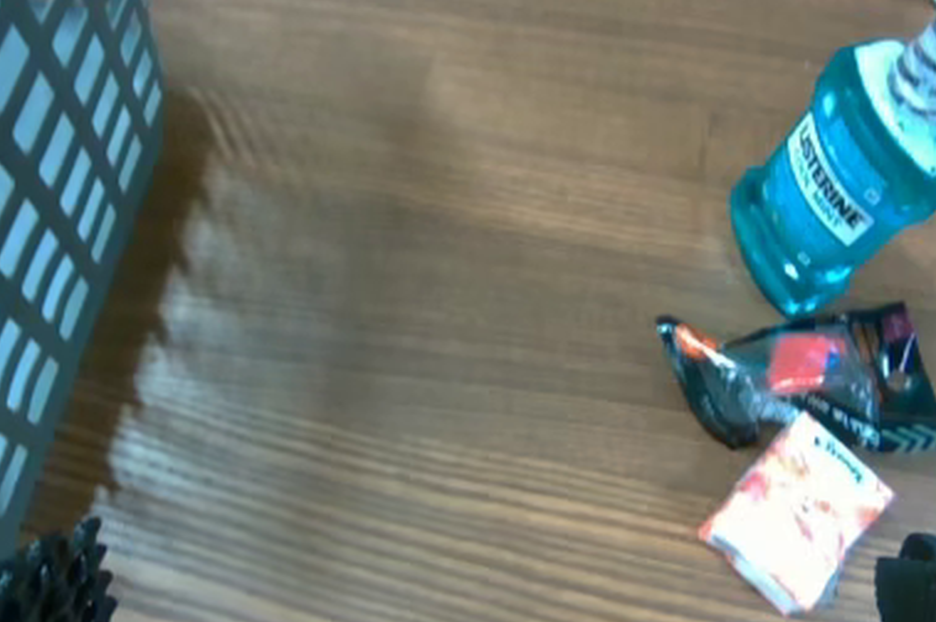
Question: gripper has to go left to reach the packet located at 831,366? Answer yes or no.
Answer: No.

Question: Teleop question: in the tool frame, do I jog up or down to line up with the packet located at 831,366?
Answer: Down.

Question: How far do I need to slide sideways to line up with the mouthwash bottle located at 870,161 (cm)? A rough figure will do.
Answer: Right 15 cm.

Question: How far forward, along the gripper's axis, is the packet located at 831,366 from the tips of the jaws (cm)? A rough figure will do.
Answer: About 26 cm.

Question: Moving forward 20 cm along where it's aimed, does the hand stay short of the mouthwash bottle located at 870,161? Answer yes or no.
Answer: Yes.

